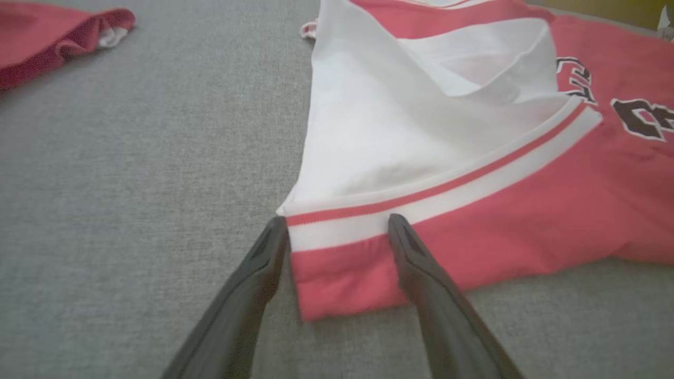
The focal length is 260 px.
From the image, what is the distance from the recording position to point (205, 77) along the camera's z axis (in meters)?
0.150

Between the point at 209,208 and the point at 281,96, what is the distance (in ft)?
0.249

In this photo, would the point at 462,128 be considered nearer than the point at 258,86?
Yes

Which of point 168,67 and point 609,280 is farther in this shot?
point 168,67

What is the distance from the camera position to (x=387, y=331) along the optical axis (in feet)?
0.311

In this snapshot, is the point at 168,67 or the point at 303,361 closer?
the point at 303,361

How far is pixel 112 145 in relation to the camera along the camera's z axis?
0.400 feet

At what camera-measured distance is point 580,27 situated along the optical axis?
219 mm

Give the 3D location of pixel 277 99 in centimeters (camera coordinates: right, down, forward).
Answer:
(-3.4, -5.7, 14.4)

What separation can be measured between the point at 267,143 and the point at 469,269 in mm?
107

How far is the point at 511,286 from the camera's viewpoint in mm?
106

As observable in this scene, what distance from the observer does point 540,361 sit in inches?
3.74

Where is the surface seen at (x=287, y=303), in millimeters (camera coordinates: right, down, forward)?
(-19, 39, 96)

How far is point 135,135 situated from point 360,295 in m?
0.132

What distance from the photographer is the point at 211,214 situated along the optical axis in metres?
0.109

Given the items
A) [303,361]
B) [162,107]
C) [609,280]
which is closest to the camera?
[303,361]

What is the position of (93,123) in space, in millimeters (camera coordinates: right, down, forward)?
(-126, -40, 128)

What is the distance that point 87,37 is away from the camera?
15.2 cm

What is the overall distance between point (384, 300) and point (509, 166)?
0.082m

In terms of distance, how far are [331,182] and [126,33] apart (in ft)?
0.633

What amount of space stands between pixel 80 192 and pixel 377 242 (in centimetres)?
13.1

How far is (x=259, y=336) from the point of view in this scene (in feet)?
0.297

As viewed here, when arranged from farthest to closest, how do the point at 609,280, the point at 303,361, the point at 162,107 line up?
the point at 162,107, the point at 609,280, the point at 303,361
